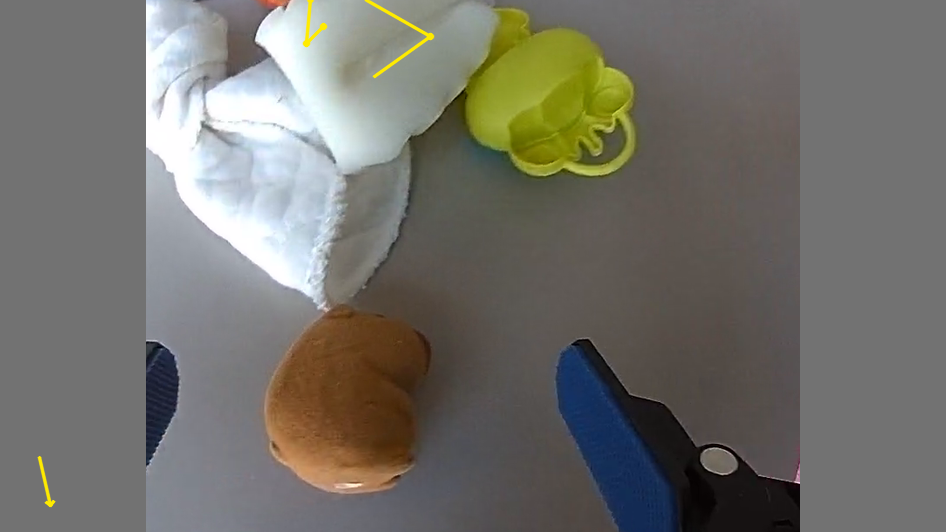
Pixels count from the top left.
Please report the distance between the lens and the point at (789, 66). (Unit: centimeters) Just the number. 25.7
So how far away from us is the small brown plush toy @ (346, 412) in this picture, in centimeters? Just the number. 11.0
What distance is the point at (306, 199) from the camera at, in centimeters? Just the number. 13.5
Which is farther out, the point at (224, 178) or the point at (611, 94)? point at (611, 94)
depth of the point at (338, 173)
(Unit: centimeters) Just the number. 13.9
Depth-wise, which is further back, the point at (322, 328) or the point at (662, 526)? point at (322, 328)
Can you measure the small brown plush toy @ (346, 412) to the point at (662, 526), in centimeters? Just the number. 6.8
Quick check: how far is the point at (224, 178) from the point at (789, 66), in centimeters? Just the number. 29.5
